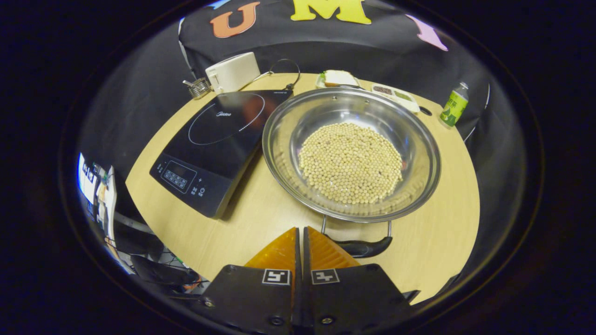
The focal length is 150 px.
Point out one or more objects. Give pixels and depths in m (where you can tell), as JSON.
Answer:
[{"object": "cooktop", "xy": [219, 140], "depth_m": 0.250}, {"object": "pot", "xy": [351, 153], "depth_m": 0.256}, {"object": "screen", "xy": [88, 183]}]

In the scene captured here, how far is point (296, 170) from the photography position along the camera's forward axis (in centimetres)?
24.4

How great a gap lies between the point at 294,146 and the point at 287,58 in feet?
1.98

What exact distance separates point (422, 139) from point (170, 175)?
482 millimetres

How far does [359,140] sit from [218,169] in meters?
0.26

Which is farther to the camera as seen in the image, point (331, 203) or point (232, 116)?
point (232, 116)

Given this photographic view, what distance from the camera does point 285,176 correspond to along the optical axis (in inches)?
7.83

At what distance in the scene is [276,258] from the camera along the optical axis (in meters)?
0.09

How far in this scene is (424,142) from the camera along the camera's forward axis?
0.639 feet

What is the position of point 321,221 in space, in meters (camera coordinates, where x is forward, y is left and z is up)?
(0.213, -0.035, -0.087)

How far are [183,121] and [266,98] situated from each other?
0.37 meters

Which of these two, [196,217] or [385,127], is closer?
[196,217]

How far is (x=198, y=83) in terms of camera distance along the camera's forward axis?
1.446ft

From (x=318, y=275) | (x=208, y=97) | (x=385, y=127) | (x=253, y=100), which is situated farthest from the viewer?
(x=208, y=97)

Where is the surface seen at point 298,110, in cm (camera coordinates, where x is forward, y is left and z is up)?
(27.0, 0.0, 13.4)

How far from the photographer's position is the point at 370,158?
24.8 centimetres

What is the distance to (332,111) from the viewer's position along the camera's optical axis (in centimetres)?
29.3

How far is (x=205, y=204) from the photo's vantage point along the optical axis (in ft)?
0.60
